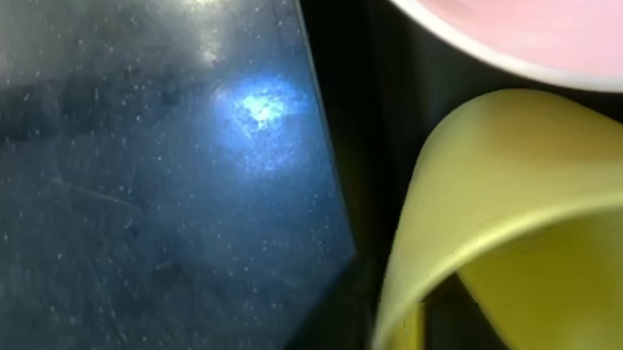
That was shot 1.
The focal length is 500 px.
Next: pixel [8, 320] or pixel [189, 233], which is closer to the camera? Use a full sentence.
Pixel [8, 320] and pixel [189, 233] differ in depth, and the closer of them is pixel [189, 233].

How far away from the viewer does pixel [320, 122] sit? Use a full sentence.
The distance from the camera to pixel [320, 122] comes out to 6 inches.

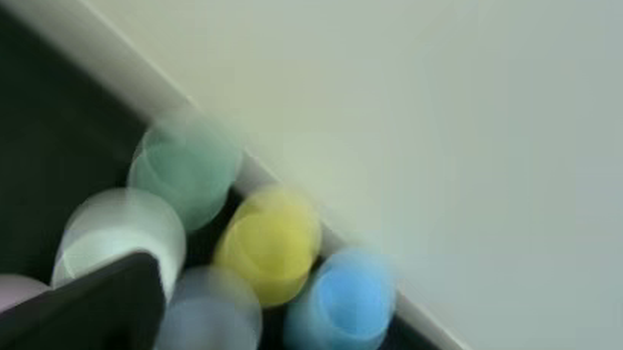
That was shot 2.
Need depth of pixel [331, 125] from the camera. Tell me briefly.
The camera is separated from pixel [331, 125] by 15 inches.

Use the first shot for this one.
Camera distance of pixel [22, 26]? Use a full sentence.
By my estimate, pixel [22, 26] is 6 inches from the camera.

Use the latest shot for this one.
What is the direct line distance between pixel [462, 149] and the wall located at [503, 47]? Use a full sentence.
Measured in 3D, the distance from pixel [462, 149] to the wall located at [503, 47] is 3 inches.

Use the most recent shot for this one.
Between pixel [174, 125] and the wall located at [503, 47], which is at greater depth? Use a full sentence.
Between pixel [174, 125] and the wall located at [503, 47], the object deeper in the scene is pixel [174, 125].

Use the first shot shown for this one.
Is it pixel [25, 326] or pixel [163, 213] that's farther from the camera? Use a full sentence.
Between pixel [25, 326] and pixel [163, 213], the more distant from the lens is pixel [25, 326].

